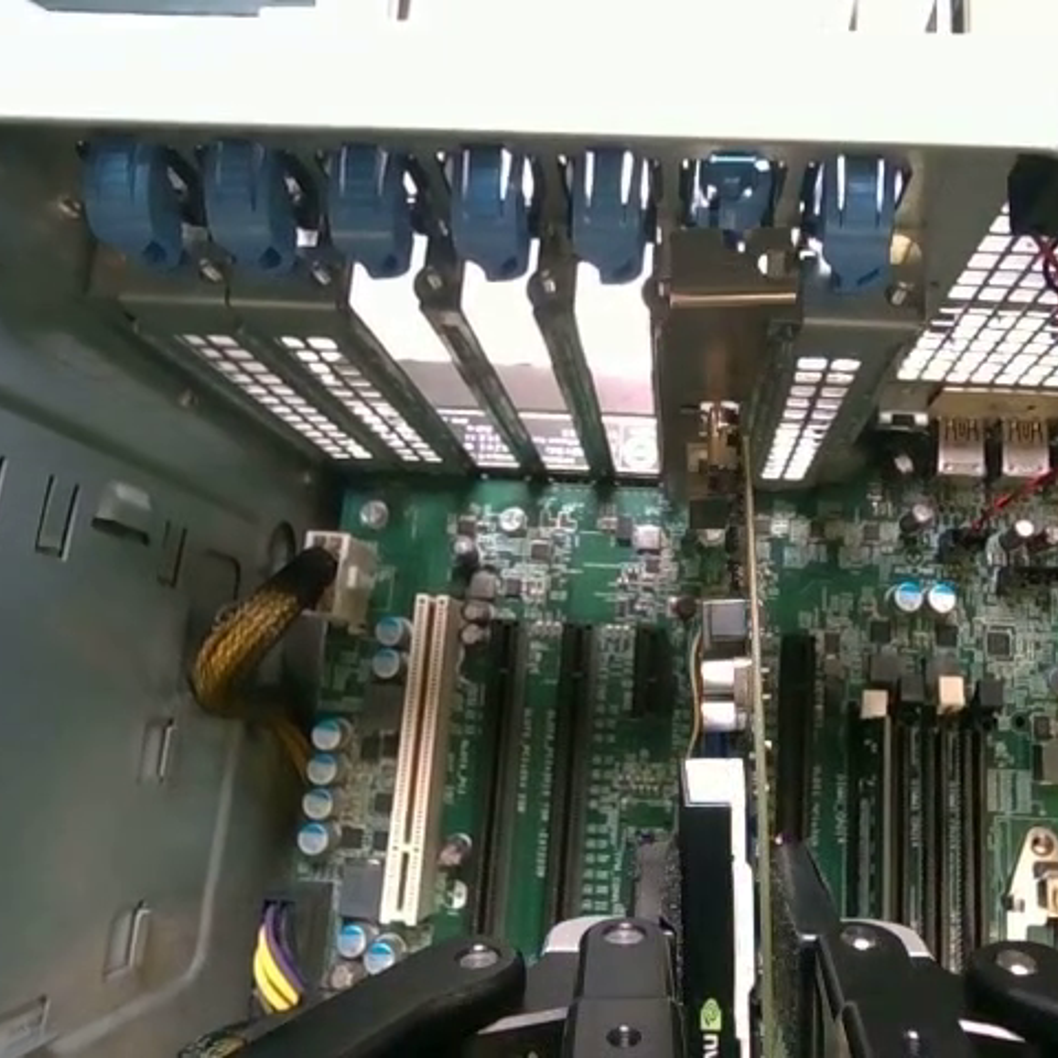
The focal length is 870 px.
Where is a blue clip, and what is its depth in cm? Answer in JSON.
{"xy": [490, 210], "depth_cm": 13.9}
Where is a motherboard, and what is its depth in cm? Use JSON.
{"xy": [1048, 732], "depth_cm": 23.9}
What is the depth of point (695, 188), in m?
0.144
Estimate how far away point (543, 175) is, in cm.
14.3
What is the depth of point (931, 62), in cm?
11.2
